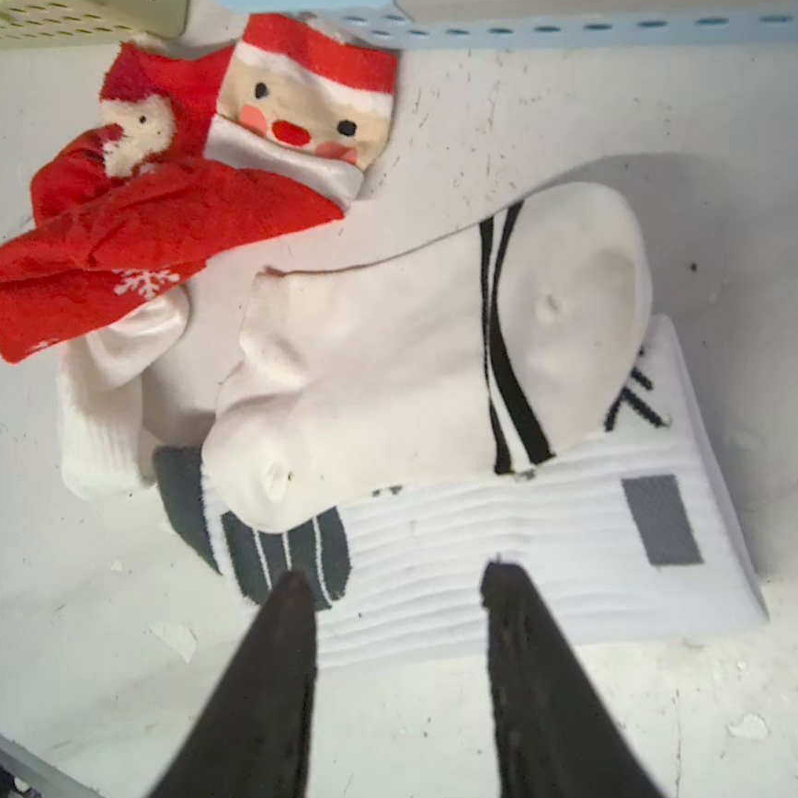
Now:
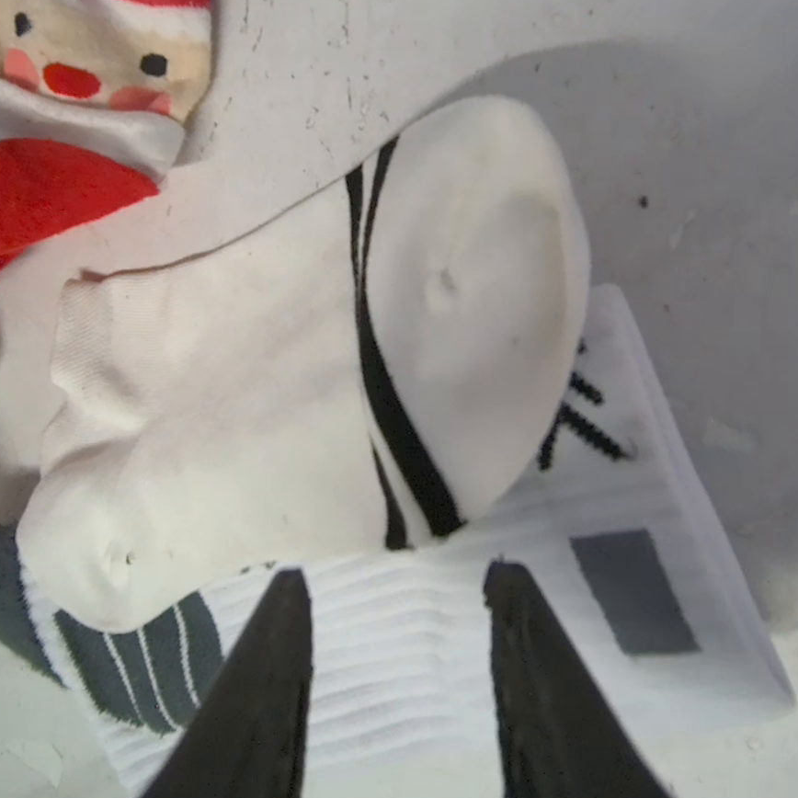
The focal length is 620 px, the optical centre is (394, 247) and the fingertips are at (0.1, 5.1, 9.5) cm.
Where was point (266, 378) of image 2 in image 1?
[408, 357]
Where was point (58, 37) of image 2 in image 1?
[286, 102]
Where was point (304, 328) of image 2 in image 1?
[440, 325]
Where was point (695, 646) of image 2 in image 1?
[701, 560]
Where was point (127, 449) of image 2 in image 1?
[293, 398]
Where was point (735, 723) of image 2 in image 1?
[726, 631]
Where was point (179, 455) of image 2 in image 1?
[336, 405]
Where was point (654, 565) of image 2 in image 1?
[677, 501]
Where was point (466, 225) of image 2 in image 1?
[568, 267]
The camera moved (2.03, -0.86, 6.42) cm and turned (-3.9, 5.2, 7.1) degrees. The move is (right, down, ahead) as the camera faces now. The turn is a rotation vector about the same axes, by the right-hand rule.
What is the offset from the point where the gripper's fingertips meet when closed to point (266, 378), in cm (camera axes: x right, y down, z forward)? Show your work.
In image 1: (408, 357)
Lens distortion: small
Without the rotation = (408, 357) rotated by (3.9, -5.2, -7.1) degrees = (363, 315)
Parallax in x = 363 - 266 = 97 px
Pixels from centre = 363 - 394 = -31 px
Depth = (focal length * move right - pixels from centre * move ahead) / parallax = (620 * 2.03 - (-31) * 6.42) / 97 = (1258.6 - (-199.02)) / 97 = 1457.62 / 97 = 15.0 cm
Right of the camera ~ -3.1 cm
Down from the camera ~ 3.0 cm
Offset = (right, down, depth) - fingertips = (-3.1, 3.0, 15.0) - (0.1, 5.1, 9.5) = (-3.2, -2.1, 5.5) cm
Between the fingers? no
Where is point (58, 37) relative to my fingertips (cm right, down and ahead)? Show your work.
In image 1: (286, 102)
Lens distortion: small
Without the rotation = (286, 102) rotated by (3.9, -5.2, -7.1) degrees = (204, 72)
Parallax in x = 204 - 58 = 146 px
Pixels from centre = 204 - 394 = -190 px
Depth = (focal length * move right - pixels from centre * move ahead) / parallax = (620 * 2.03 - (-190) * 6.42) / 146 = (1258.6 - (-1219.8)) / 146 = 2478.4 / 146 = 17.0 cm
Right of the camera ~ -9.2 cm
Down from the camera ~ -5.4 cm
Offset = (right, down, depth) - fingertips = (-9.2, -5.4, 17.0) - (0.1, 5.1, 9.5) = (-9.3, -10.5, 7.5) cm
Between the fingers? no
